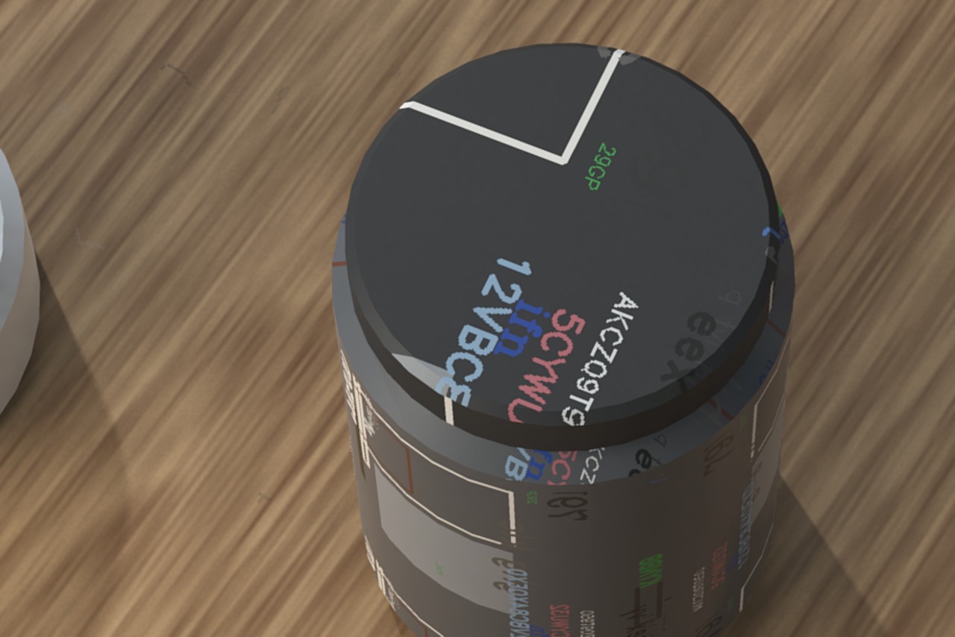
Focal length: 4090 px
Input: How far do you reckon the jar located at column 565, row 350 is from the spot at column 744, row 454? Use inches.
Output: 2.2 in
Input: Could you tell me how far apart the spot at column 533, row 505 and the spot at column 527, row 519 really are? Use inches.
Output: About 0.3 in, straight-line.
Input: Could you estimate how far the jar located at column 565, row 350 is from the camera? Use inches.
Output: I'd estimate 29.6 in.
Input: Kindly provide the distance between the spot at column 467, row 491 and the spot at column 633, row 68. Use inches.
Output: I get 3.4 in.
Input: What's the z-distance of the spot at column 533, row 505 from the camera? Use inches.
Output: 30.3 in or so.
